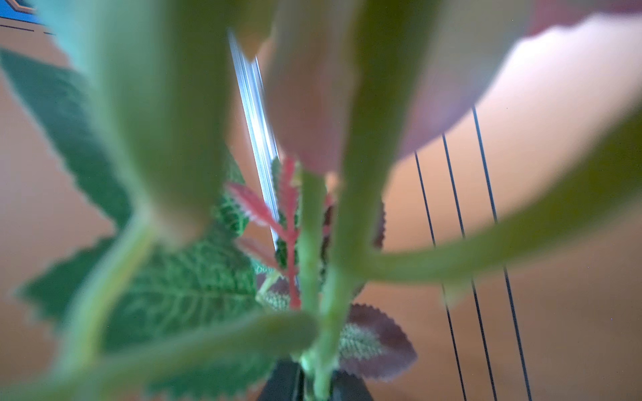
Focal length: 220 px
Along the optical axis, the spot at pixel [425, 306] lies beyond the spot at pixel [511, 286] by 8.1 cm.
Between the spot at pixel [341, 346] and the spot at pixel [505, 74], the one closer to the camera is the spot at pixel [341, 346].
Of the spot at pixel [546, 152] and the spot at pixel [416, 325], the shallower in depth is the spot at pixel [546, 152].
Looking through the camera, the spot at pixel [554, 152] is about 21.6 cm away.
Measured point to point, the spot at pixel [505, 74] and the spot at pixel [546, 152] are 8.4 cm apart.
